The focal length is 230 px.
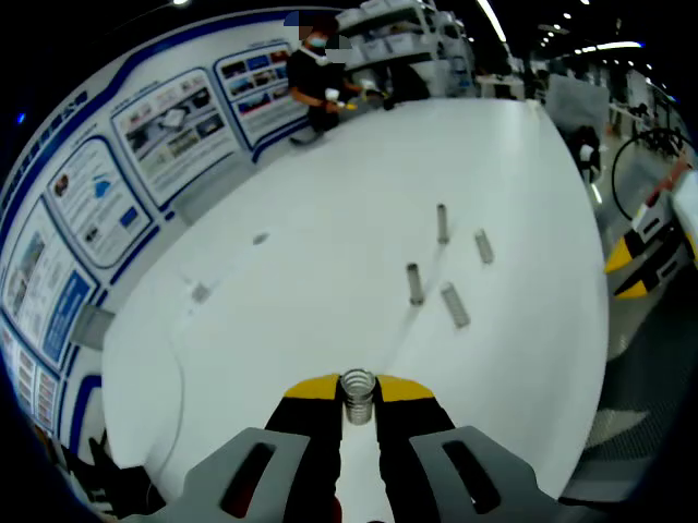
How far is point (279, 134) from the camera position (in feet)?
6.688

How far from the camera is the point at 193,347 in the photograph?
11.94 inches

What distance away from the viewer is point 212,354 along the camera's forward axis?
0.280 m

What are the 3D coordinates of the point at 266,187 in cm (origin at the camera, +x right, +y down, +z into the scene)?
(-29.1, -26.6, 71.2)

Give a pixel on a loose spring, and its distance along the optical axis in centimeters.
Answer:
(454, 304), 21.8 centimeters

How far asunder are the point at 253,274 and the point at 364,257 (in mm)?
202

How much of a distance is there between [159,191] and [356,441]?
2.118 m

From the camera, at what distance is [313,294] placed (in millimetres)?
302

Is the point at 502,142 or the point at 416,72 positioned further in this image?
the point at 416,72

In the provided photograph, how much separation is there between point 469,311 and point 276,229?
15.68 inches

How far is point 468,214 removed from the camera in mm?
317

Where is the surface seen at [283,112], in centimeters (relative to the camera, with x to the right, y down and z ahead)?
(-73.5, -161.9, 196.5)

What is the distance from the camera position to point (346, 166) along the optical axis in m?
0.612

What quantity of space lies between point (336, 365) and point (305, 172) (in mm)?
624

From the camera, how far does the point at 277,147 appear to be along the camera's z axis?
2081 mm

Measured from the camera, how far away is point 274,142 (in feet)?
6.649

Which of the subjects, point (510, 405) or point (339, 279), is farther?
point (339, 279)

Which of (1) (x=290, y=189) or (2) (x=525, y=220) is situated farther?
(1) (x=290, y=189)
